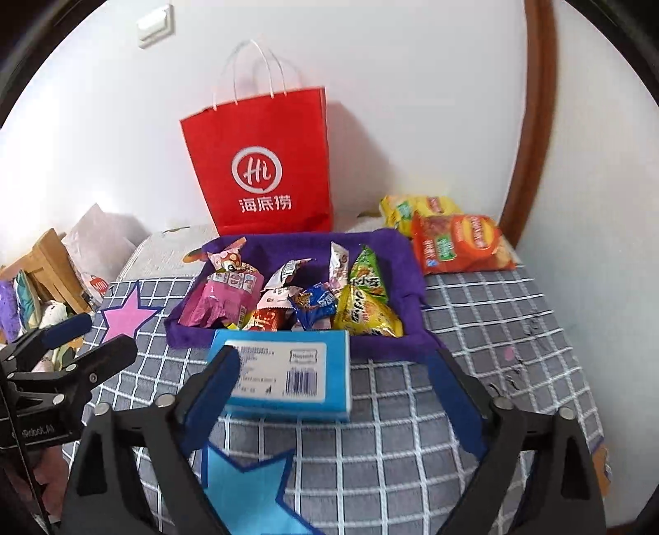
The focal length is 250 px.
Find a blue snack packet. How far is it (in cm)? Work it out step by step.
Position in the image: (314, 303)
Opposite edges: (296, 315), (333, 296)
Size in pixels = √((333 − 296)² + (315 − 296)²) = 42 px
Actual size ≈ 5.4 cm
Depth = focal length × actual size ÷ size in pixels = 250 × 5.4 ÷ 42 = 32.1 cm
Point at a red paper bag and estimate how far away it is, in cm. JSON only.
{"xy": [259, 157], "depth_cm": 34.7}
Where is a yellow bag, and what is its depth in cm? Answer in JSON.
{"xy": [396, 208], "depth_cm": 45.5}
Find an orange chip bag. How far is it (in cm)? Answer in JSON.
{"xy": [449, 244], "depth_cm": 38.4}
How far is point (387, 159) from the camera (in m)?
0.48
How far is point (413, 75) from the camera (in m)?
0.35
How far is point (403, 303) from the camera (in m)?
0.34
